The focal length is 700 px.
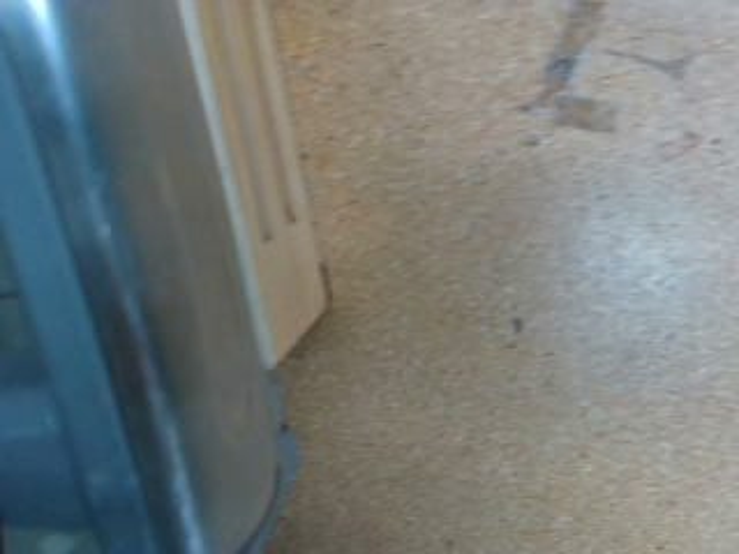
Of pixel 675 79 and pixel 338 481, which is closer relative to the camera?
pixel 675 79

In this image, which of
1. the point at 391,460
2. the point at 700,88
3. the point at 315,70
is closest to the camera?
the point at 700,88

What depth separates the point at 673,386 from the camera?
29.0 centimetres

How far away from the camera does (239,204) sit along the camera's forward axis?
24.3 cm

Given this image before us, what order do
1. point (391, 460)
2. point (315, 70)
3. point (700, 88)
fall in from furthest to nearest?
point (391, 460) → point (315, 70) → point (700, 88)

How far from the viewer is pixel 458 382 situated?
0.314m

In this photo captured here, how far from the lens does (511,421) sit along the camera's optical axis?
1.029 ft

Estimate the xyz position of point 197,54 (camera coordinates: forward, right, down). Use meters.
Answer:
(0.224, -0.058, -0.070)

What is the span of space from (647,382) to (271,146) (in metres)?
0.180

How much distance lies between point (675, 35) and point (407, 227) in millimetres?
121

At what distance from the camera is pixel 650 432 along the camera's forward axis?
0.982 feet

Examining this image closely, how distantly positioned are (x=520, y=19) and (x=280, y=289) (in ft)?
0.438

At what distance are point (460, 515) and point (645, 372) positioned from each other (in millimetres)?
112

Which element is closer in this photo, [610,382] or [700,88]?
[700,88]

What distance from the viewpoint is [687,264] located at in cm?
27.3

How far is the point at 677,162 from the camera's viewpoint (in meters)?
0.262

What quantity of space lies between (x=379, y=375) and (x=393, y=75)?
0.132m

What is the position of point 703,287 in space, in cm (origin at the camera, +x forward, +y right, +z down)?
(27.5, 12.4, 0.5)

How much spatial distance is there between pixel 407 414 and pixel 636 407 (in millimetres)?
99

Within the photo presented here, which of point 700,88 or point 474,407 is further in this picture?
point 474,407

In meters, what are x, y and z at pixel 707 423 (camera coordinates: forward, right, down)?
(0.292, 0.134, 0.061)

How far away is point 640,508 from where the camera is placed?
312 millimetres

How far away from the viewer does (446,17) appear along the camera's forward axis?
26.5 cm
